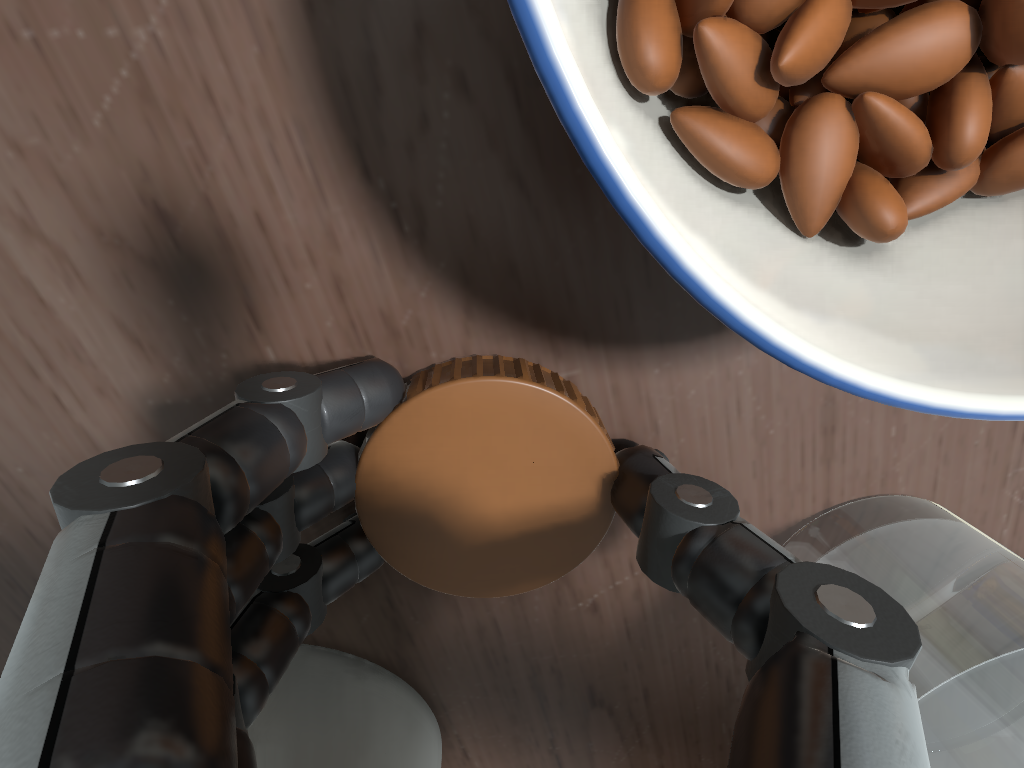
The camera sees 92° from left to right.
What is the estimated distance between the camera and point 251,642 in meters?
0.10

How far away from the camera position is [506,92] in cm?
10.5

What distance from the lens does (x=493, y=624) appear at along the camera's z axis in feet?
0.55

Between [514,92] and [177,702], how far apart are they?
112 mm

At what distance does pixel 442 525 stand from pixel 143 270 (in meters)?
0.09

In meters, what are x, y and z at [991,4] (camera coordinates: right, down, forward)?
(0.070, -0.056, 0.073)

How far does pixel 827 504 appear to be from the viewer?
0.507 feet

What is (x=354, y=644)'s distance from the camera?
0.544ft

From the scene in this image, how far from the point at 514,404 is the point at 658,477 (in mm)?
38

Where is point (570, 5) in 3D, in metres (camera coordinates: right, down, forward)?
(0.008, -0.050, 0.066)

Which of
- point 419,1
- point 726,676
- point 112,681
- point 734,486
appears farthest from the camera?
point 726,676

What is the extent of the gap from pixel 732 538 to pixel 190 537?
92mm

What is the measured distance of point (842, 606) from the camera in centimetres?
8.2

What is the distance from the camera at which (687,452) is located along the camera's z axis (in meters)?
0.14

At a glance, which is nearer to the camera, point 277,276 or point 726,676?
point 277,276

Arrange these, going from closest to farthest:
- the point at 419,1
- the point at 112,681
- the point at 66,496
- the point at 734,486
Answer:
the point at 112,681 → the point at 66,496 → the point at 419,1 → the point at 734,486

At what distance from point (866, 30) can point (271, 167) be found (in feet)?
0.38

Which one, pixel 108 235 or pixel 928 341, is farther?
pixel 108 235

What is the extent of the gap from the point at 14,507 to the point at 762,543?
0.624 feet

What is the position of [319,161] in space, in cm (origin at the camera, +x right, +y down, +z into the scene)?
(-4.2, -4.8, 10.8)

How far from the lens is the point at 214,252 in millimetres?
114

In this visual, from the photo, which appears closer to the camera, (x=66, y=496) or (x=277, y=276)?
(x=66, y=496)

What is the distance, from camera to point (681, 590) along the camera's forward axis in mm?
105
